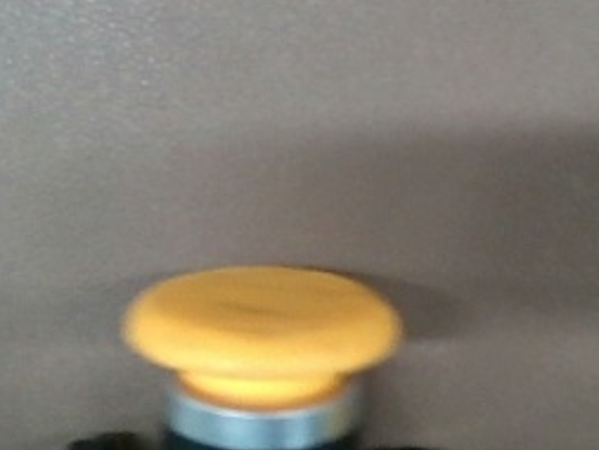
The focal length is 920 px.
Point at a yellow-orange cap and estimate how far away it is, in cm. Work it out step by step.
Pixel: (259, 337)
Opposite edges: (126, 338), (398, 338)
Apparent size = 398 − 126 = 272 px
Real size ≈ 3.8 cm
Distance from the camera = focal length × real size ÷ apparent size = 920 × 3.8 ÷ 272 = 12.9 cm
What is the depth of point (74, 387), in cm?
15.6
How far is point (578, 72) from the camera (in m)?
0.145
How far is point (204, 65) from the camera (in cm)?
14.9
